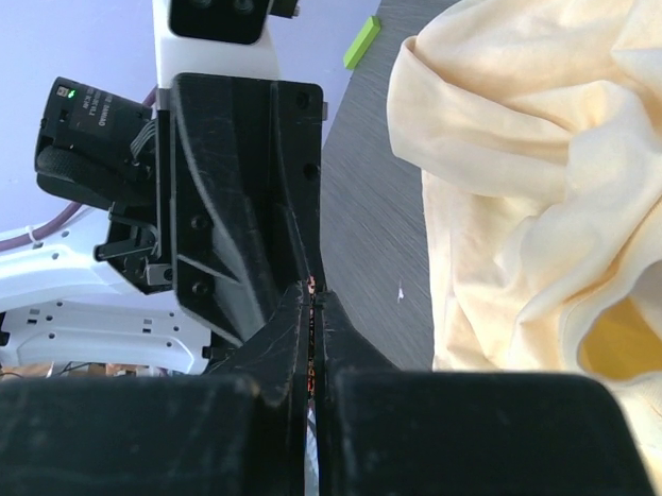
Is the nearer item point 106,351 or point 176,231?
point 176,231

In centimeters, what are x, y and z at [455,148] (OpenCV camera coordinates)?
(8.8, -7.1, 32.8)

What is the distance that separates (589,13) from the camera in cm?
28.4

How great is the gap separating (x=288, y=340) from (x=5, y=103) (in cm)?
69.1

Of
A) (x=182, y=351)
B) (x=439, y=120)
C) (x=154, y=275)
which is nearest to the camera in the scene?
(x=154, y=275)

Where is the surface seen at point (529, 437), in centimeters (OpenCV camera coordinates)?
(1.4, 1.3, 3.2)

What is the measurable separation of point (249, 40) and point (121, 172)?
109mm

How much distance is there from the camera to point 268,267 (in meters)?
0.165

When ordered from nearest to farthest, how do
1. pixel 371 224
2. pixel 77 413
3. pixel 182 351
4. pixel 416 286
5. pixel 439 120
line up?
pixel 77 413 → pixel 439 120 → pixel 416 286 → pixel 182 351 → pixel 371 224

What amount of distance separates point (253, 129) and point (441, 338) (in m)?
0.262

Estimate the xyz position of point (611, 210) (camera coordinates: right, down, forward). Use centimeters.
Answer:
(11.2, -1.5, 18.4)

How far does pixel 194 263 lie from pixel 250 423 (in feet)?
0.538

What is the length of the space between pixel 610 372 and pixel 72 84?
30.1 centimetres

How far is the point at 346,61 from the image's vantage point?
652 millimetres

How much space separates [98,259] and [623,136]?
1.037 feet

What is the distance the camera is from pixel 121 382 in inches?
1.33

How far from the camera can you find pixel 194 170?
6.90 inches

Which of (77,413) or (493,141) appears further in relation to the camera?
(493,141)

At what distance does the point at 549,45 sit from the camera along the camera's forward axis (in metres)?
0.293

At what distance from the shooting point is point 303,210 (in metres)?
0.181

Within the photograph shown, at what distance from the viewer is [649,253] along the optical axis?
16.7 centimetres

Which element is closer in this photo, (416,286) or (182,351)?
(416,286)

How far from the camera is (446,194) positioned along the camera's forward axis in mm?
405
